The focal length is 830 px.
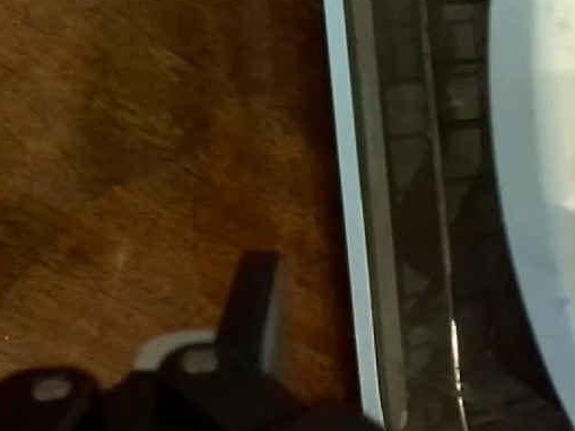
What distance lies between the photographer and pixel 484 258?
328mm

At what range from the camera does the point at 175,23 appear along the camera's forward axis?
0.307 meters

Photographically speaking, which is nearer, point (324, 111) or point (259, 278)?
point (259, 278)

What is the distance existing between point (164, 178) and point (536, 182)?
197mm

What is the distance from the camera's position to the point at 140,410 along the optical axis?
11.5 cm

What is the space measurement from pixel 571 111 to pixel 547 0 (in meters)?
0.018

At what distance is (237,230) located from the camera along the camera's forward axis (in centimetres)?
32.1

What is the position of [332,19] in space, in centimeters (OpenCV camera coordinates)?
(1.7, -7.2, 30.3)

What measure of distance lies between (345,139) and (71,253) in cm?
10.6

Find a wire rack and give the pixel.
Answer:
(445, 23)

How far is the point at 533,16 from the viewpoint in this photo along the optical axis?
0.125 m

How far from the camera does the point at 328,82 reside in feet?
1.093

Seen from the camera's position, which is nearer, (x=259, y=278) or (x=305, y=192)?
(x=259, y=278)

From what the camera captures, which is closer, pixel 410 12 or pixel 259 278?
pixel 259 278

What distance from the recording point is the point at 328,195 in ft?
1.105

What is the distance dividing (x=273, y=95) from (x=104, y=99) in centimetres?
6.5

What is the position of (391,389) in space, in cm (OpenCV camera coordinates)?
(4.0, 6.6, 31.5)

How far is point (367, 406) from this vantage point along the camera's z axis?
0.323 metres
